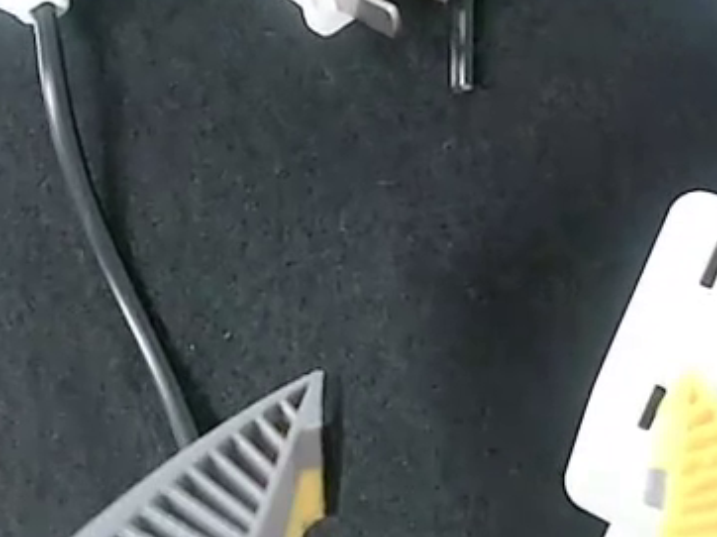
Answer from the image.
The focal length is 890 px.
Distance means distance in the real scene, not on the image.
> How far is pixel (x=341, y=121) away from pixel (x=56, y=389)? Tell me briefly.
I get 2.6 inches.
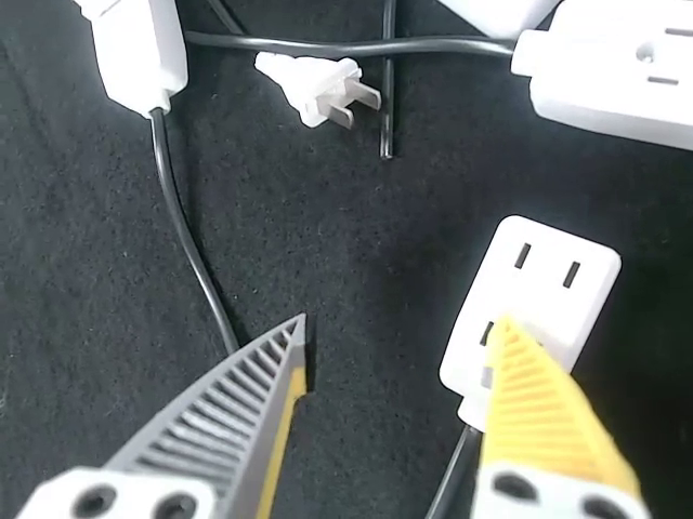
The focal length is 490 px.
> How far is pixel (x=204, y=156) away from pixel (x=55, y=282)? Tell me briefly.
I get 2.8 inches.
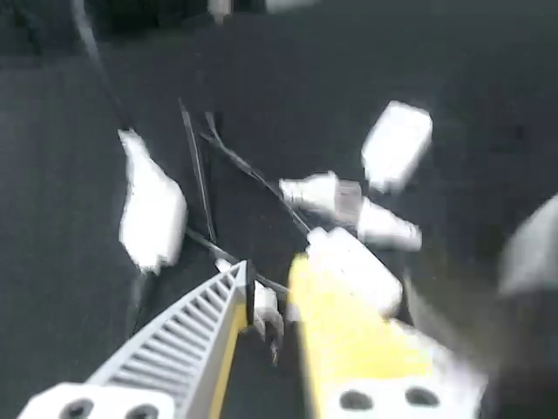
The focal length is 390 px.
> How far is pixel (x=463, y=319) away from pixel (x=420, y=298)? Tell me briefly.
I get 0.9 inches.
